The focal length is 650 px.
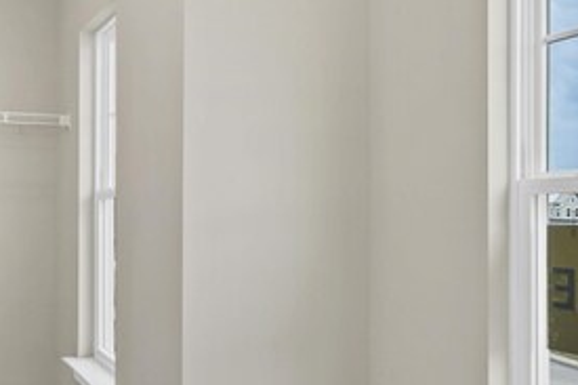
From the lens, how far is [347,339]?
212 centimetres

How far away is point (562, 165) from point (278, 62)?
832mm

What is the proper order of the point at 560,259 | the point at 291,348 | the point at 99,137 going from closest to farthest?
the point at 560,259, the point at 291,348, the point at 99,137

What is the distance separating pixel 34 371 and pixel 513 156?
2709 millimetres

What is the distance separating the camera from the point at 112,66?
2964 mm

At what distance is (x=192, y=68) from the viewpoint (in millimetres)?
1894

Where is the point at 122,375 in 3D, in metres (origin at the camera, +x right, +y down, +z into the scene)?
(-0.61, 0.67, 2.31)

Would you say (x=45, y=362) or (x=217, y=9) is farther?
(x=45, y=362)

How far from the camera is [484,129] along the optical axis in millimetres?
1797

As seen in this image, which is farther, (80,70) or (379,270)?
(80,70)

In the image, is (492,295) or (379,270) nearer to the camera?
(492,295)

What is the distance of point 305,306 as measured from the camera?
2.05 metres

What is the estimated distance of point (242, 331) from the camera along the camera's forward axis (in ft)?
6.38

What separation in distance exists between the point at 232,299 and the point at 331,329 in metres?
0.36

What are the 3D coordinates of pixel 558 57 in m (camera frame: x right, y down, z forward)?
(0.65, -0.33, 1.75)

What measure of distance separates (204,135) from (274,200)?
0.97 feet

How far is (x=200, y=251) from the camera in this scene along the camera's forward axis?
1886 mm

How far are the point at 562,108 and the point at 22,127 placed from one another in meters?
2.65

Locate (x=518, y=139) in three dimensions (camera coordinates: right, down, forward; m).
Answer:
(0.58, -0.13, 1.79)

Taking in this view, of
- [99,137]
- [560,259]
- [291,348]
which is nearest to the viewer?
[560,259]

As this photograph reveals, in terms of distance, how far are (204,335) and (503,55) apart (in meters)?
1.11

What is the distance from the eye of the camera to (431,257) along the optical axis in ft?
6.39

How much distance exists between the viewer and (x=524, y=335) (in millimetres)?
1744
